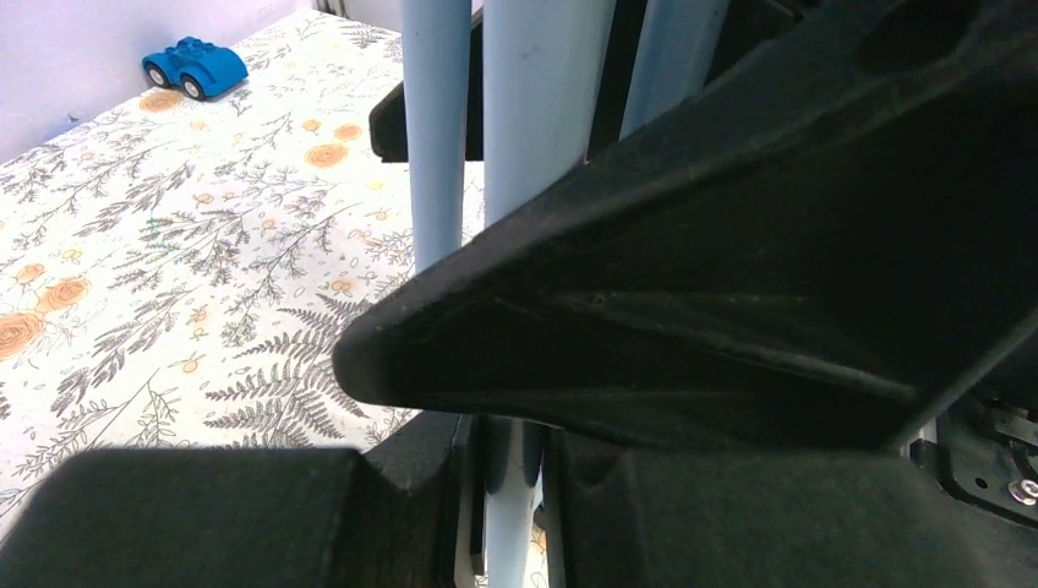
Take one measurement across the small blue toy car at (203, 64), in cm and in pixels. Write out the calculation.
True size ≈ 8.5 cm
Endpoints: (160, 85), (233, 51)
Size in pixels = √((233 − 160)² + (85 − 51)²) = 81 px
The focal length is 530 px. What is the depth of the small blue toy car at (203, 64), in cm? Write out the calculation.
Depth = focal length × true size ÷ size in pixels = 530 × 8.5 ÷ 81 = 55.6 cm
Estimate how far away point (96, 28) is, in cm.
49.0
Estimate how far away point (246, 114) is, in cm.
51.9
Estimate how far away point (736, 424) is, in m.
0.08
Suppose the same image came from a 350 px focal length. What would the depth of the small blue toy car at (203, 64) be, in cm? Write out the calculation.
Depth = focal length × true size ÷ size in pixels = 350 × 8.5 ÷ 81 = 36.7 cm
